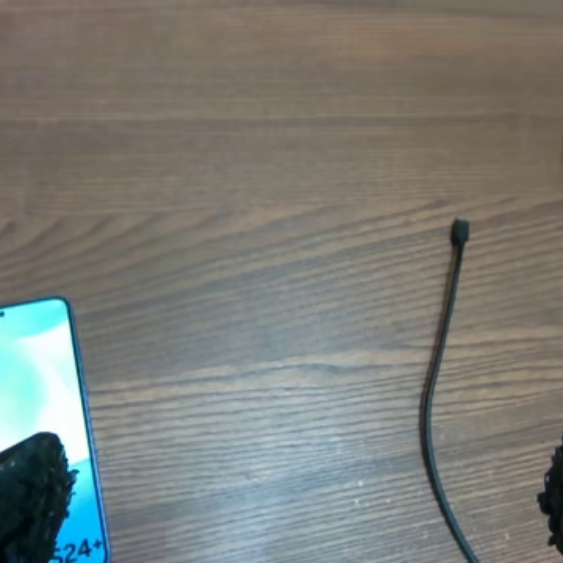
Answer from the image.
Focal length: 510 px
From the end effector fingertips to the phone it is 253 millimetres.
